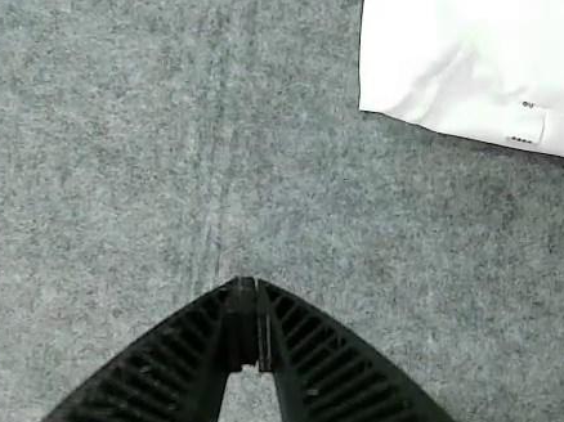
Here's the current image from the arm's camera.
> Need depth of the surface at (210, 322) from the camera.
The depth is 11.7 centimetres.
> What's the depth to the white shirt seen at (524, 25)?
23.7 centimetres.
> What's the depth of the surface at (161, 41) in this frame?
Roughly 25.3 centimetres from the viewpoint.
> How far is the white shirt seen at (524, 25) located from the surface at (13, 216)?
Roughly 23.3 centimetres in a straight line.
